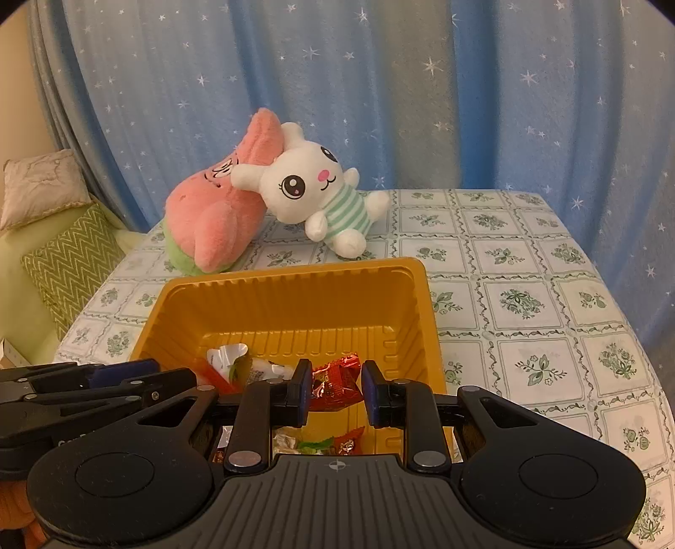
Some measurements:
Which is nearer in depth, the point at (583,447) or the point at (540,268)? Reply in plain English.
The point at (583,447) and the point at (540,268) differ in depth, and the closer of them is the point at (583,447).

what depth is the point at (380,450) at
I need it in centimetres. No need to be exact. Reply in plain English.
The distance between the lens and the point at (380,450) is 23 centimetres.

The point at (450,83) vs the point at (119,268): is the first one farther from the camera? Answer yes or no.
no

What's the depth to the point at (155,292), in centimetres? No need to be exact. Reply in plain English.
The point at (155,292) sits 42 centimetres from the camera.

